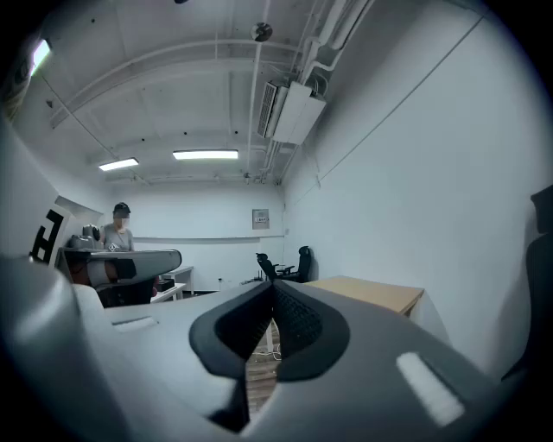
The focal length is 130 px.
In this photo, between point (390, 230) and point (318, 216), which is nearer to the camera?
point (390, 230)

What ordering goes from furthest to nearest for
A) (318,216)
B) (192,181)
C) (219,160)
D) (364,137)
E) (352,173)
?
(192,181) > (219,160) > (318,216) > (352,173) > (364,137)

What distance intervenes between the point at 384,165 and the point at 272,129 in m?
1.535

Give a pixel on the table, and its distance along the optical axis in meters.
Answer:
(371, 293), 0.742 meters

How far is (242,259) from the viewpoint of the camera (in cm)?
318.2

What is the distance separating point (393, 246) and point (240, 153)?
9.856 ft

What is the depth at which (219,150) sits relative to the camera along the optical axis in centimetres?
196.0

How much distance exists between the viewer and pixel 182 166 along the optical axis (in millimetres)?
2767

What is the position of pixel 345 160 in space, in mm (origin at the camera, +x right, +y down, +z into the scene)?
(818, -676, 1337)

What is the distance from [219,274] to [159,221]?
2145 mm

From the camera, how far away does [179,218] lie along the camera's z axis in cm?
298.1

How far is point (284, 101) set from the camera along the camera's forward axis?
127.9 cm

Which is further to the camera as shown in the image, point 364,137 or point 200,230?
point 200,230

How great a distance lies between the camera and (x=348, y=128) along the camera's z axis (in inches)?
47.21

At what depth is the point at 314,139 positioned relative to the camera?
6.476 feet

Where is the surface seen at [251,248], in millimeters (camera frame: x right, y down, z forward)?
(-579, 764, 3281)

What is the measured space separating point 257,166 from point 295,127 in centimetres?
165.1

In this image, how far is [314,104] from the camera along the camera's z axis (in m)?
1.272
